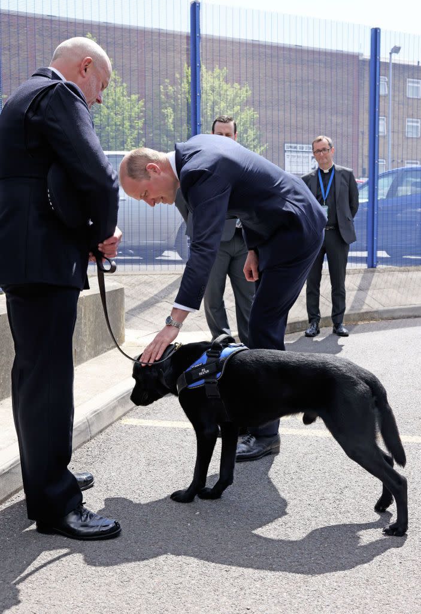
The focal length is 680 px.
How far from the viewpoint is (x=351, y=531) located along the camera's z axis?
10.3 feet

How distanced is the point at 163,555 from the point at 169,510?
0.49 meters

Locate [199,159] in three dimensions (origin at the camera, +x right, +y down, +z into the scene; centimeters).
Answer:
(-6, -72, 334)

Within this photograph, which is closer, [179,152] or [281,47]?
[179,152]

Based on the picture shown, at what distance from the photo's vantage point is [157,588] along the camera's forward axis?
2648 mm

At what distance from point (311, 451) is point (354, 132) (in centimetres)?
745

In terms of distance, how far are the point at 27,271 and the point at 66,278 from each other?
175 mm

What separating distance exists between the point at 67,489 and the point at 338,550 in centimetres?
124

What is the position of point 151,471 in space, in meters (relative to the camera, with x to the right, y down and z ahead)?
(-0.34, 0.94, 3.93)

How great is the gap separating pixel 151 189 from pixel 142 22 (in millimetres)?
6430

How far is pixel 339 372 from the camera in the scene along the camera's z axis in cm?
314

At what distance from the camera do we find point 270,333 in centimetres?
405

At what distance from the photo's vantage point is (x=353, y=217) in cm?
835

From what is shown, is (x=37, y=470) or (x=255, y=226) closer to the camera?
(x=37, y=470)

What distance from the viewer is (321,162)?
26.9ft

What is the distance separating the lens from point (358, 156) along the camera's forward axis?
34.7ft

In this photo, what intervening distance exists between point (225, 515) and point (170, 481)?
51 centimetres

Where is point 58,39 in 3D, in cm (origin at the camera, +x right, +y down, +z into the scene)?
(-194, -343, 879)

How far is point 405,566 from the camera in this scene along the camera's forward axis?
278cm

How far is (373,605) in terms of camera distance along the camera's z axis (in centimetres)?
249

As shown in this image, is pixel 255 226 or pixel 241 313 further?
pixel 241 313

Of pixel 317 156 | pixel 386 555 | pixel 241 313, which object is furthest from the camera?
pixel 317 156

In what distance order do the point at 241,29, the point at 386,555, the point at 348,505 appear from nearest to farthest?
the point at 386,555 < the point at 348,505 < the point at 241,29
